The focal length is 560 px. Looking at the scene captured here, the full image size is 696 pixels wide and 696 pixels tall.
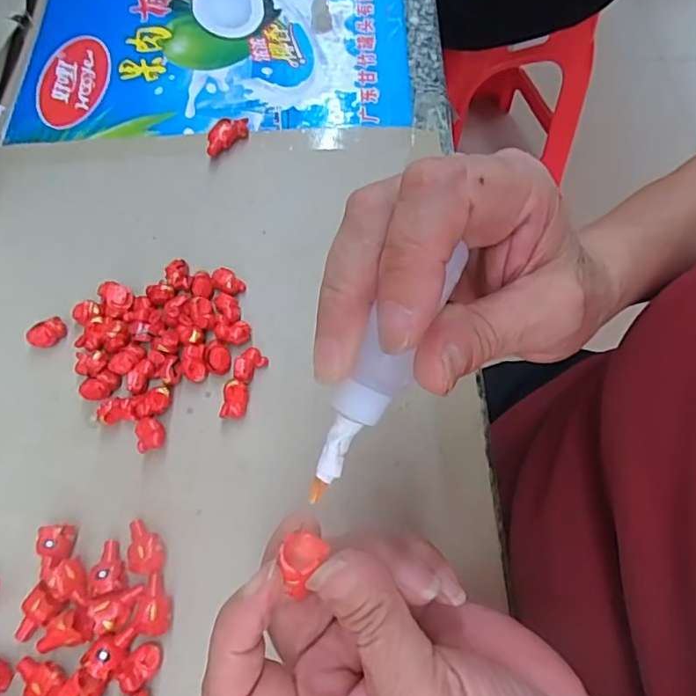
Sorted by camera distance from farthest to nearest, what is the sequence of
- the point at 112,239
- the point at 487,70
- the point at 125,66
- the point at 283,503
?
1. the point at 487,70
2. the point at 125,66
3. the point at 112,239
4. the point at 283,503

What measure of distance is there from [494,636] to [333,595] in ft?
0.219

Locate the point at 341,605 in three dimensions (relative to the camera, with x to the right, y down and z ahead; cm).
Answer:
(-0.2, 8.2, 18.3)

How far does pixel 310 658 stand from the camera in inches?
7.70

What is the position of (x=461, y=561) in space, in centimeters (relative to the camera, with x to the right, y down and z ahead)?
(5.7, 10.8, 28.9)

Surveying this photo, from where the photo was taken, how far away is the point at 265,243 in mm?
362

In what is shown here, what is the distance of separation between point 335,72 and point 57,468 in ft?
1.093

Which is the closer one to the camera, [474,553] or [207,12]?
[474,553]

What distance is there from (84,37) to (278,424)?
0.363 meters

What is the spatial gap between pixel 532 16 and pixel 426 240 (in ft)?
2.660

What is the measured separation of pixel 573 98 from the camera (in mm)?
987

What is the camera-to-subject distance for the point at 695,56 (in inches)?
55.73

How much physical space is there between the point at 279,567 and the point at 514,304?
109mm

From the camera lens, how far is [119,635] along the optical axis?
265mm

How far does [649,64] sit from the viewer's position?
1.379 metres

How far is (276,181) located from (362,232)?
0.789 ft

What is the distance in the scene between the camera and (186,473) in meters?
0.299

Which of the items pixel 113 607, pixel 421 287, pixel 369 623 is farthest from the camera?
pixel 113 607

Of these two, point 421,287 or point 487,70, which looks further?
point 487,70

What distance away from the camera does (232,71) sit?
426 mm

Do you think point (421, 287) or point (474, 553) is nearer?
point (421, 287)

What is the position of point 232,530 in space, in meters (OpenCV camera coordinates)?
(-0.059, 0.093, 0.292)

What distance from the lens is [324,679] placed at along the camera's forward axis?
19.2 centimetres
